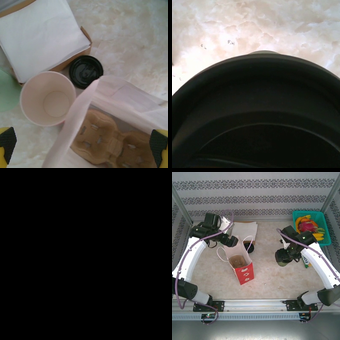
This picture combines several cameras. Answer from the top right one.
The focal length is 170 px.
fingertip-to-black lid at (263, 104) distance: 49mm.
